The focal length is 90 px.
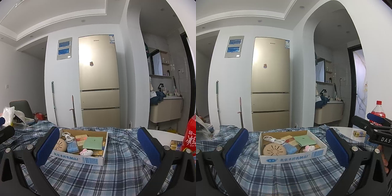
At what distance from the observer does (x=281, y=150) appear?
0.926 feet

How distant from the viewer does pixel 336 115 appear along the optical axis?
1779 millimetres

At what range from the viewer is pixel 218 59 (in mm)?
1205

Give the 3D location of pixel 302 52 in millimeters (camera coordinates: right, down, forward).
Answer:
(161, -781, 1452)

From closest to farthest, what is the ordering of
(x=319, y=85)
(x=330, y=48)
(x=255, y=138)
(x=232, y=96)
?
(x=255, y=138) < (x=232, y=96) < (x=319, y=85) < (x=330, y=48)

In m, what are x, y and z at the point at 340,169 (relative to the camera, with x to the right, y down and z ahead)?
(0.154, 0.222, 0.202)

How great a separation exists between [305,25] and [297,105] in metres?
1.510

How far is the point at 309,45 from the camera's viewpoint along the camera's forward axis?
146.6cm

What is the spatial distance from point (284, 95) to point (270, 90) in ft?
0.657

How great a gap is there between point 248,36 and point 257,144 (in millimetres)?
1961

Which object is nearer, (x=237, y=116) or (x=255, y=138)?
(x=255, y=138)

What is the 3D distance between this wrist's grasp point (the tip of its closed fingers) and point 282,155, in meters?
0.175

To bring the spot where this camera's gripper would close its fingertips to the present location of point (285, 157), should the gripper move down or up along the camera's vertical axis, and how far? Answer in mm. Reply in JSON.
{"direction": "down", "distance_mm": 142}

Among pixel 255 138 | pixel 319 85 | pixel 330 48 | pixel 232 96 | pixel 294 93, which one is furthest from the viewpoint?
pixel 330 48

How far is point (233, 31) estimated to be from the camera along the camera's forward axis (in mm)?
1257

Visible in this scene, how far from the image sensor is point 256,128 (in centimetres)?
112.4

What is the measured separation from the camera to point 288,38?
1768 mm

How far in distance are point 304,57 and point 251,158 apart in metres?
1.532

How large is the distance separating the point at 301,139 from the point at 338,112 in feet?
5.518

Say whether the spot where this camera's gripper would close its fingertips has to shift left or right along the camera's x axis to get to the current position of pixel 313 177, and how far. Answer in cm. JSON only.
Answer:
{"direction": "right", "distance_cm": 6.9}

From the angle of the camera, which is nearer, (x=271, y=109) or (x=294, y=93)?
(x=271, y=109)

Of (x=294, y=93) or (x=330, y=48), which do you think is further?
(x=330, y=48)

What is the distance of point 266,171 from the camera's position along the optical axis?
20.0cm

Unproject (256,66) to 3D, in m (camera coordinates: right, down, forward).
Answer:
(-0.478, -0.411, 1.084)

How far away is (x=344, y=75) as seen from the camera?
200.4 centimetres

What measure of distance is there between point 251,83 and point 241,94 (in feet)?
1.828

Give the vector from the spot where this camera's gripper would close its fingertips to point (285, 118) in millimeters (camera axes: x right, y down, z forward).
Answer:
(-115, 244, 1145)
